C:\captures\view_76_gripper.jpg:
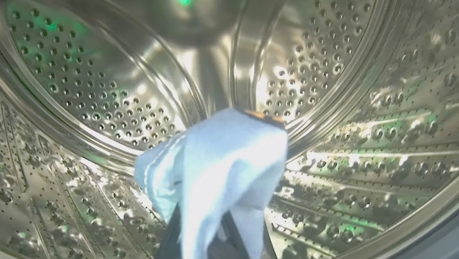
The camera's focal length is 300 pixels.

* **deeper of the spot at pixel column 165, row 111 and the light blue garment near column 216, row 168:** the spot at pixel column 165, row 111
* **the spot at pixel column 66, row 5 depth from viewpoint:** 31.2 cm
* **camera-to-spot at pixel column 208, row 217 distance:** 7.3 cm
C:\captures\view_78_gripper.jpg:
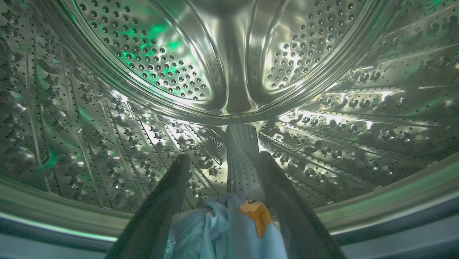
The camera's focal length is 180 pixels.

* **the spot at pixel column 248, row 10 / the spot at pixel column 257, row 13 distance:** 1.3 cm
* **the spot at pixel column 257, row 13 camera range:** 23.5 cm
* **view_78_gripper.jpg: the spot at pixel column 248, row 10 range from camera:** 22.9 cm
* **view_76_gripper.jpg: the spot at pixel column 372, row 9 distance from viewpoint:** 32.7 cm
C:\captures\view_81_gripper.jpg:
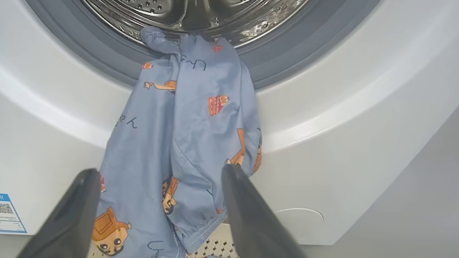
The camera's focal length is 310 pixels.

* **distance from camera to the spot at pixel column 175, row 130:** 28.7 cm
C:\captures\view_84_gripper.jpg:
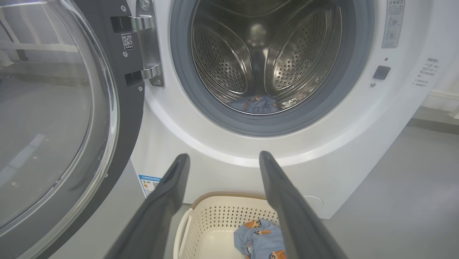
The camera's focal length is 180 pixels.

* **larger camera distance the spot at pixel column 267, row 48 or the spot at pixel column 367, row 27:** the spot at pixel column 267, row 48
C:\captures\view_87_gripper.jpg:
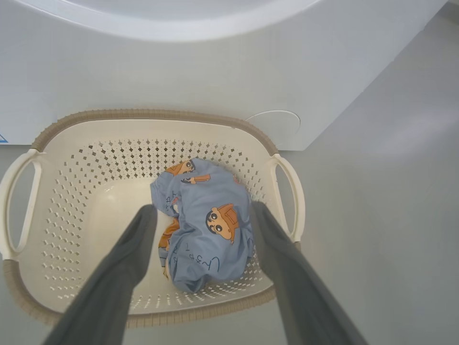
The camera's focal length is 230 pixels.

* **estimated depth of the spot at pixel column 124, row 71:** 25.1 cm
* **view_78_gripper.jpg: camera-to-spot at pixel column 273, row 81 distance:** 30.0 cm
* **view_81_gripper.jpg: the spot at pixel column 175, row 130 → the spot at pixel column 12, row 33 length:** 17.2 cm
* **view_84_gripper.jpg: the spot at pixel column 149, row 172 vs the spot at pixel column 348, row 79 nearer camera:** the spot at pixel column 348, row 79
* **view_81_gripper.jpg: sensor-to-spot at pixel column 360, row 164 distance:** 40.3 cm
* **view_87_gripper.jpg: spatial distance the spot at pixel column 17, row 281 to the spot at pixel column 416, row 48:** 129.8 cm
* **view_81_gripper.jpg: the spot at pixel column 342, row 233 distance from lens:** 52.4 cm
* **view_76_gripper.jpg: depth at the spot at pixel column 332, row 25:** 35.0 cm
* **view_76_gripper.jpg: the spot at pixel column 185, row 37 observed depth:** 33.9 cm
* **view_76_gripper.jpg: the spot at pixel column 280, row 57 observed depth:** 37.2 cm
